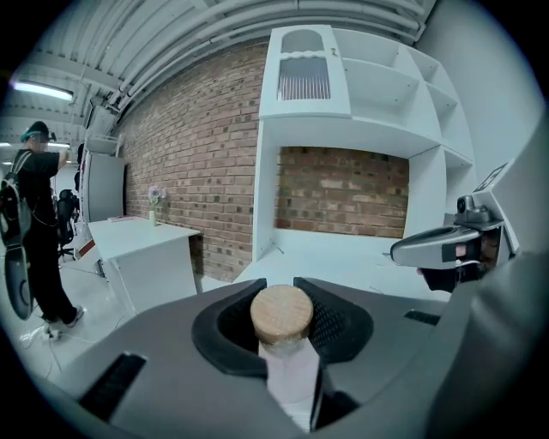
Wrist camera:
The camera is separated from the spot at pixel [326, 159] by 630 mm.
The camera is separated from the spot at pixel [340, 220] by 652 mm.
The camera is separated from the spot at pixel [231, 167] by 759 mm.
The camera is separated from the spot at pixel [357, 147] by 513 mm.
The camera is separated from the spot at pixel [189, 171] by 842 mm.
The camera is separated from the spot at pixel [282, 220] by 726 mm.
